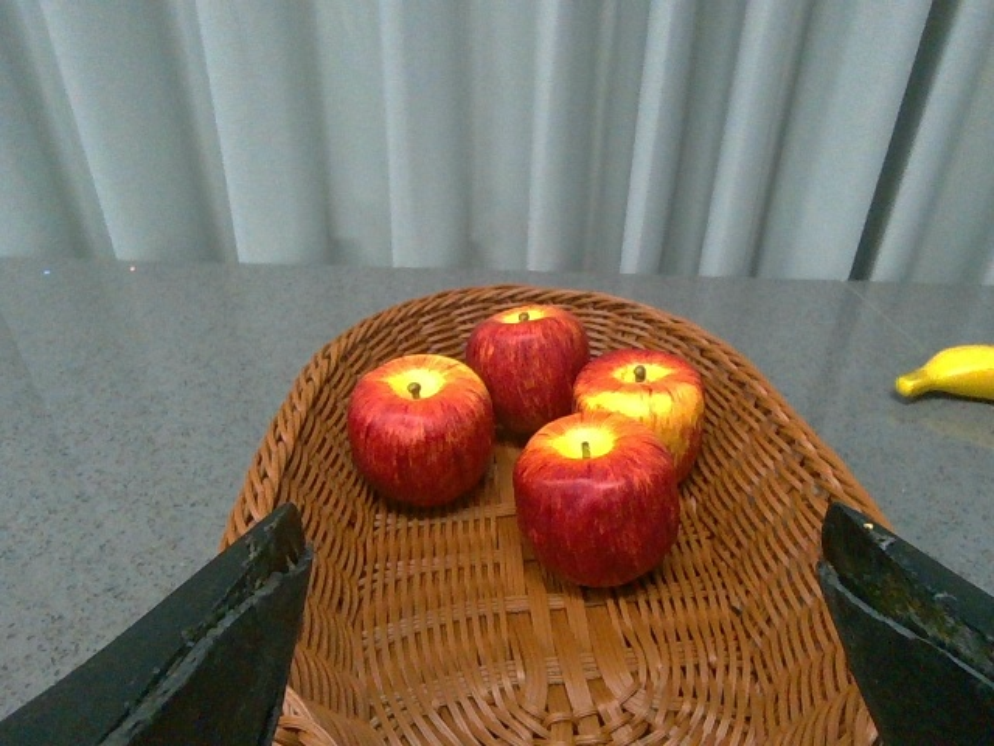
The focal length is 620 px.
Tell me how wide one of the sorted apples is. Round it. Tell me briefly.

Best guess: 7 cm.

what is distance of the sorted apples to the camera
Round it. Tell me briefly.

Roughly 24 cm.

